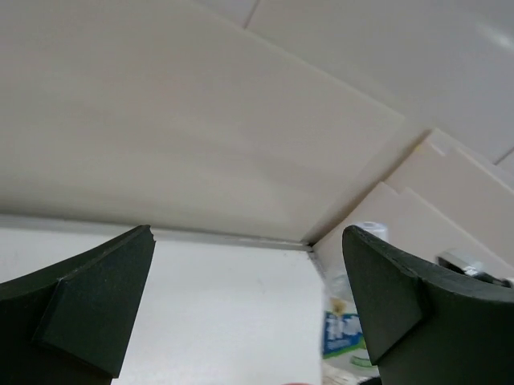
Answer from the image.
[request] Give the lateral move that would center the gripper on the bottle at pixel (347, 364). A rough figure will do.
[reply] right by 4 inches
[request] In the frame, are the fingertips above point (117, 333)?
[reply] yes
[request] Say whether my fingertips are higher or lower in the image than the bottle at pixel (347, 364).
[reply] higher
